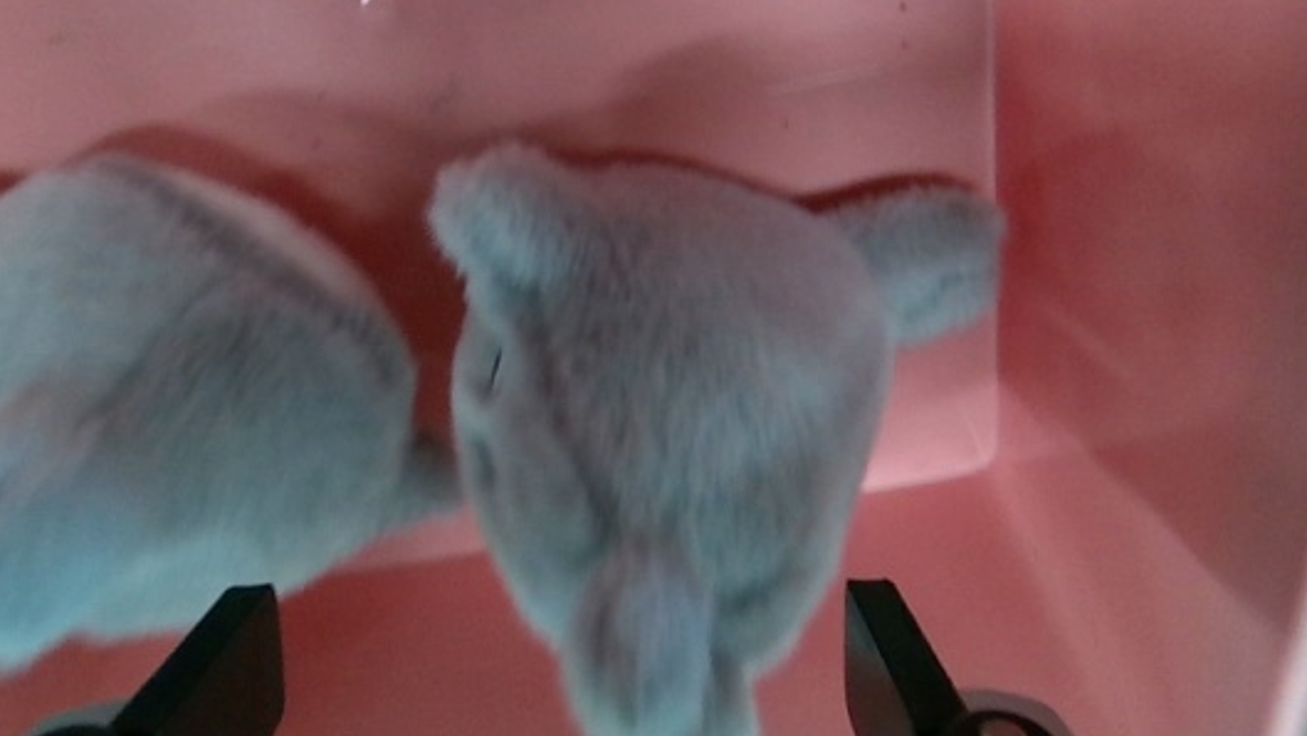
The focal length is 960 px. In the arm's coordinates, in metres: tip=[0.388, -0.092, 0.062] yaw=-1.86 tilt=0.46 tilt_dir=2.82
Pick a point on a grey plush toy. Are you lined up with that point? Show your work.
Grey plush toy: at (670, 448)
Where the gripper would land: (579, 352)
Offset right in the image ≈ 0.018 m
Offset up in the image ≈ 0.035 m (measured in the arm's xy plane; from this camera angle, the point appears below the landing spot)
Image right, in the arm's axes = (cos(yaw), sin(yaw)) = (cos(-1.86), sin(-1.86)) = (-0.285, -0.958)
Image up, in the arm's axes = (-sin(yaw), cos(yaw)) = (0.958, -0.285)
Move = offset right * image right + offset up * image up = 0.018 * (-0.285, -0.958) + 0.035 * (0.958, -0.285) = (0.028, -0.027) m
New position = tip + move = (0.388, -0.092) + (0.028, -0.027) = (0.416, -0.119) m
Length of the move = sqrt(0.028^2 + (-0.027)^2) = 0.039 m
Lined up (within 0.02 m)? 0.039 >= 0.02, so no
